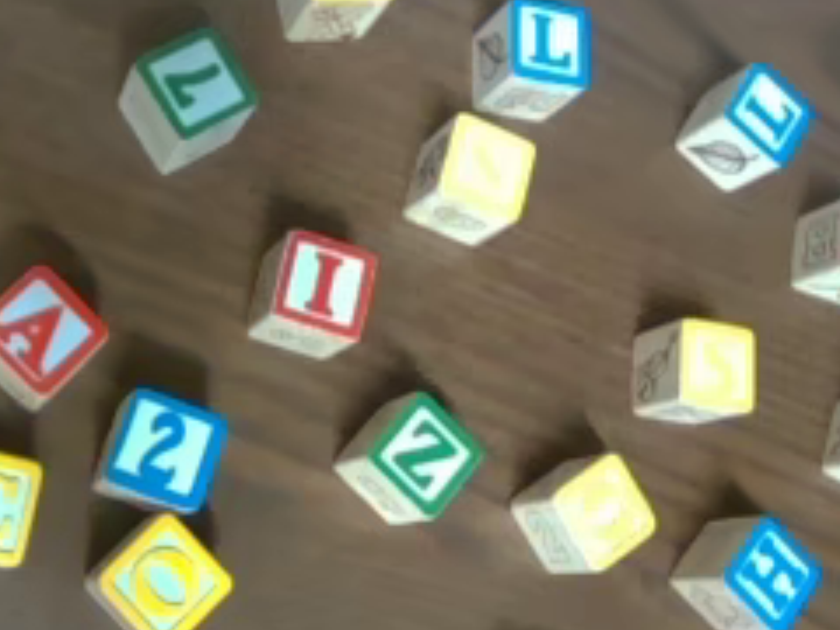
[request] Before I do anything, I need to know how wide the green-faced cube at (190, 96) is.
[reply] 4.0 cm
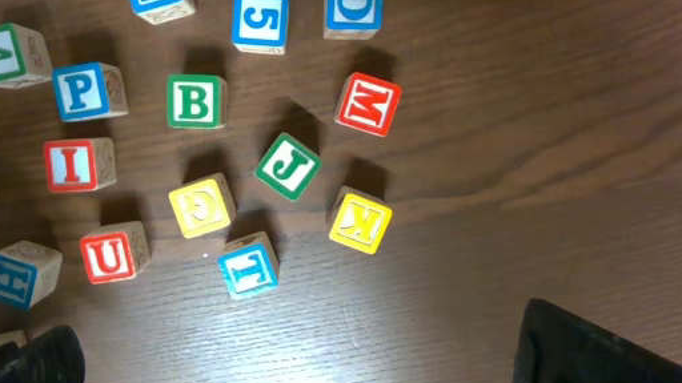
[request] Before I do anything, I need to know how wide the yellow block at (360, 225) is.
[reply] 3.1 cm
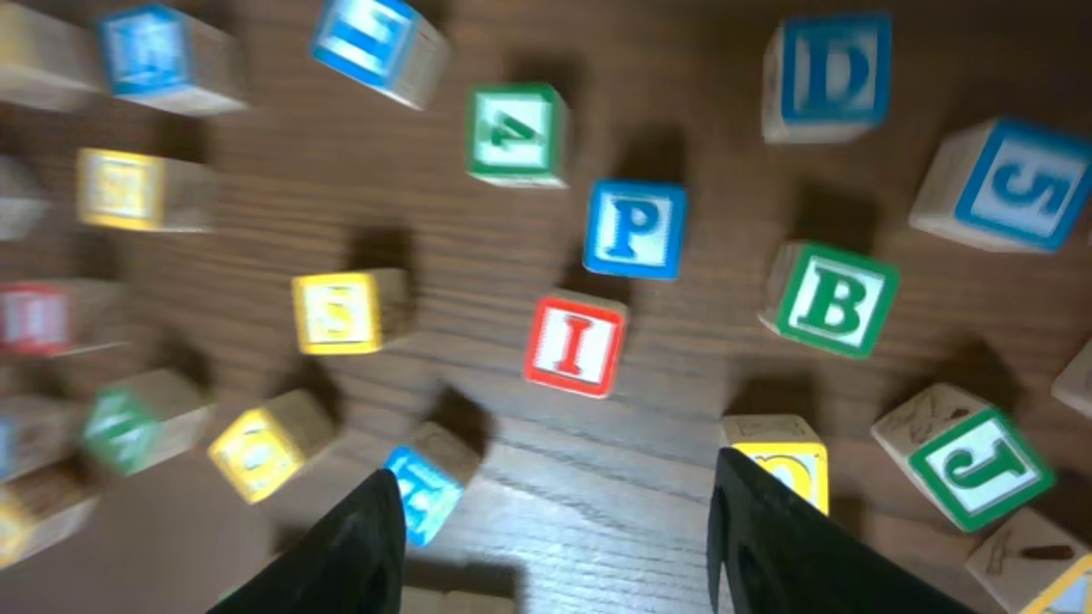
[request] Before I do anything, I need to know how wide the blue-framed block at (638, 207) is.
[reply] 3.2 cm
